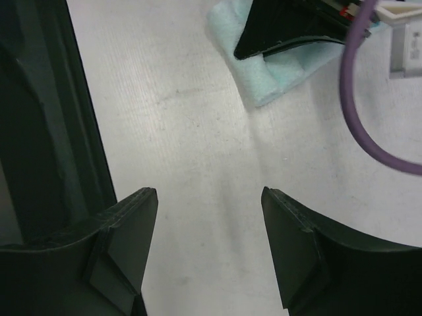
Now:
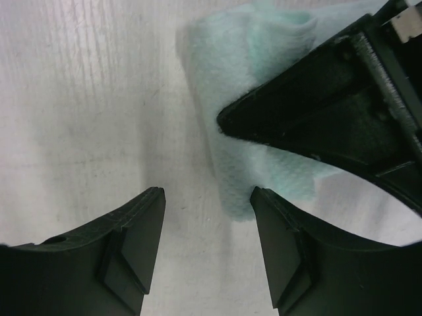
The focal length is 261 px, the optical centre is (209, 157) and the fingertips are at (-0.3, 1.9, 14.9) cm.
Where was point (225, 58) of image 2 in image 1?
[225, 18]
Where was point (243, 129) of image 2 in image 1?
[245, 50]
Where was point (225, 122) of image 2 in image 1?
[237, 52]
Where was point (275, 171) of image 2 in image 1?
[277, 70]
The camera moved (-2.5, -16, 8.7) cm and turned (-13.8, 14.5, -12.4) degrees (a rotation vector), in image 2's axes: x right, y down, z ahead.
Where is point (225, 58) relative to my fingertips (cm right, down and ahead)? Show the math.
Same point in image 1: (225, 18)
Lens distortion: small
With the camera's turn undone = (225, 18) rotated by (13.8, -14.5, 12.4) degrees = (198, -76)
Parallax in y = -76 - 58 = -134 px
Pixels from centre = -76 - 157 = -233 px
Depth = (focal length * move down - pixels from centre * move ahead) / parallax = (261 * (-16) - (-233) * 8.7) / (-134) = (-4176 - (-2027.1)) / (-134) = -2148.9 / (-134) = 16.0 cm
Right of the camera = (x - centre x) * depth / focal length = (225 - 209) * 16.0 / 261 = 1.0 cm
Down from the camera = (y - centre y) * depth / focal length = (58 - 157) * 16.0 / 261 = -6.1 cm
From the fingertips = (right, down, depth) - fingertips = (1.0, -6.1, 16.0) - (-0.3, 1.9, 14.9) = (1.3, -8.0, 1.1) cm
Between the fingers? no
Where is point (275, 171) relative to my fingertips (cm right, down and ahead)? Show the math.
Same point in image 1: (277, 70)
Lens distortion: small
With the camera's turn undone = (277, 70) rotated by (13.8, -14.5, 12.4) degrees = (238, 10)
Parallax in y = 10 - 171 = -161 px
Pixels from centre = 10 - 157 = -147 px
Depth = (focal length * move down - pixels from centre * move ahead) / parallax = (261 * (-16) - (-147) * 8.7) / (-161) = (-4176 - (-1278.9)) / (-161) = -2897.1 / (-161) = 18.0 cm
Right of the camera = (x - centre x) * depth / focal length = (275 - 209) * 18.0 / 261 = 4.6 cm
Down from the camera = (y - centre y) * depth / focal length = (171 - 157) * 18.0 / 261 = 1.0 cm
From the fingertips = (right, down, depth) - fingertips = (4.6, 1.0, 18.0) - (-0.3, 1.9, 14.9) = (4.9, -0.9, 3.1) cm
Between the fingers? no
